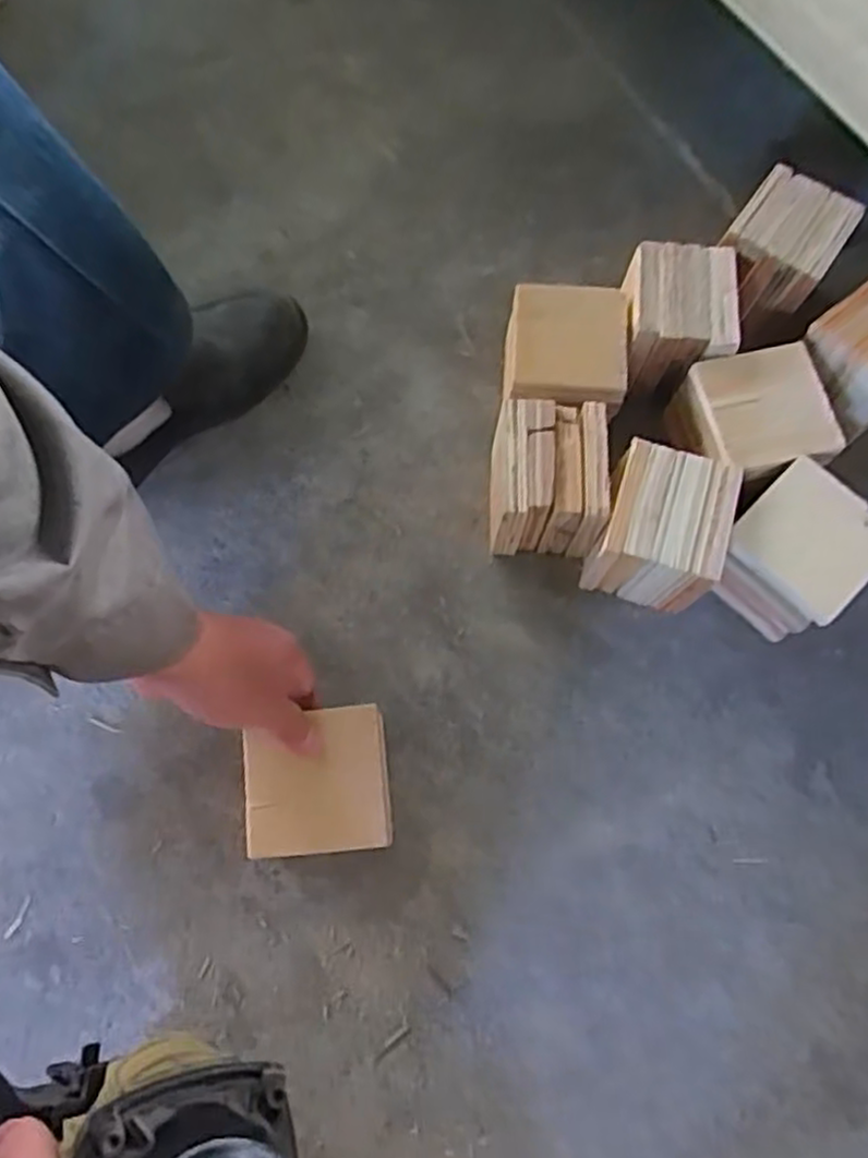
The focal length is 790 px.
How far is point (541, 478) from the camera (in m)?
0.577
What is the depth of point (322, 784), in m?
0.512
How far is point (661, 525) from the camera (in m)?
0.564
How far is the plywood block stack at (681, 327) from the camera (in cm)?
67.1
